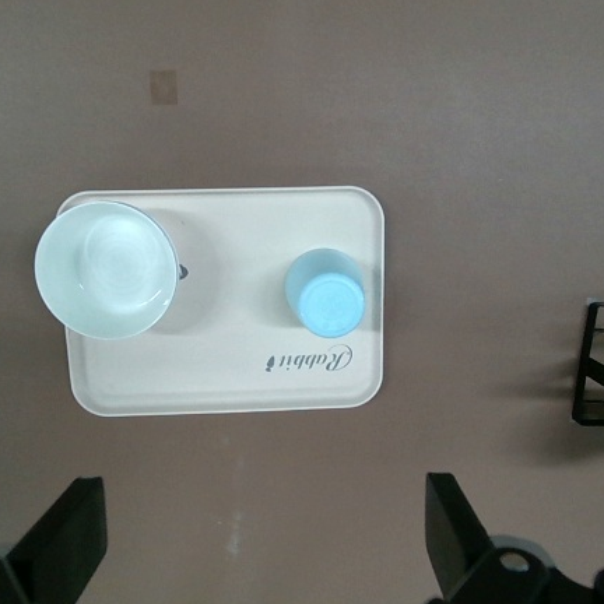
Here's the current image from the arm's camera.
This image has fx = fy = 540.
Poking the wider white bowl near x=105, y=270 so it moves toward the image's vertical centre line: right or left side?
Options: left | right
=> left
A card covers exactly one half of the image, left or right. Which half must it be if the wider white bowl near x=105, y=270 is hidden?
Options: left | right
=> left
